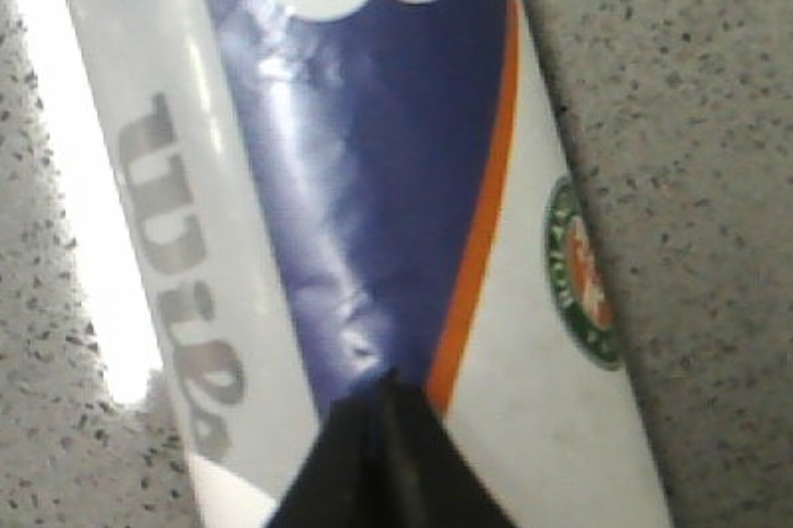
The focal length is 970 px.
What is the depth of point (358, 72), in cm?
11.7
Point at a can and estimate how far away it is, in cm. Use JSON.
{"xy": [320, 102], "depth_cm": 11.7}
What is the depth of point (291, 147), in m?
0.118
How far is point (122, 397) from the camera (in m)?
0.190
